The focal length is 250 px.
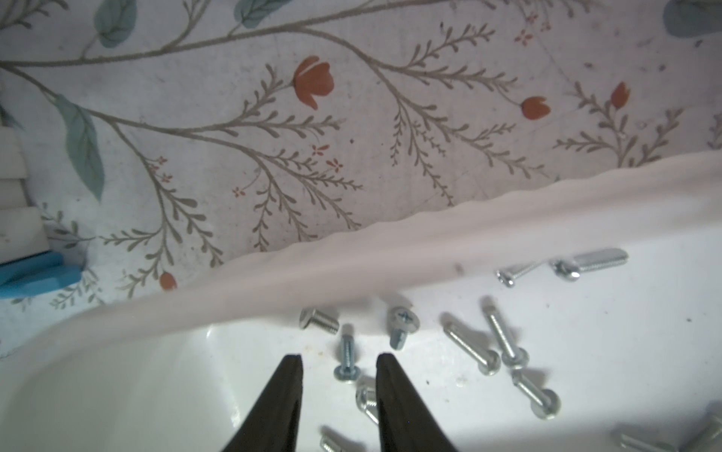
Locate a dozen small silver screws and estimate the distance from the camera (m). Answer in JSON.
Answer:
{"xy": [501, 334], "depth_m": 0.100}

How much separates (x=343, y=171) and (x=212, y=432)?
132 millimetres

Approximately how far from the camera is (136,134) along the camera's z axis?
0.336ft

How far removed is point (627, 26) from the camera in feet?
0.258

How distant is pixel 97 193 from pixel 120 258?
2.8 cm

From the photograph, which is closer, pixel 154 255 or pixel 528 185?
pixel 528 185

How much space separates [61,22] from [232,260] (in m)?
0.106

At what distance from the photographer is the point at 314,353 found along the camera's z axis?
0.354ft

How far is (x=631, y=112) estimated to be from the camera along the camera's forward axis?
0.083 metres

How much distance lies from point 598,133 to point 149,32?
0.163 metres

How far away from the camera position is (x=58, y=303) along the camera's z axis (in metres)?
0.119

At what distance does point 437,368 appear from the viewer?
0.106m

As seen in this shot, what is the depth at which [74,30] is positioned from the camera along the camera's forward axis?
96 millimetres

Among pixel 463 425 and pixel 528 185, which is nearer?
pixel 528 185

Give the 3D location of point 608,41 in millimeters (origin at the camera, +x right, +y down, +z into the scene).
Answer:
(83, -54, 80)

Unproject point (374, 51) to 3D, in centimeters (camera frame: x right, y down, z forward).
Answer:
(1.0, -5.6, 8.8)

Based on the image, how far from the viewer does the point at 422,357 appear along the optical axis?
10.6 cm
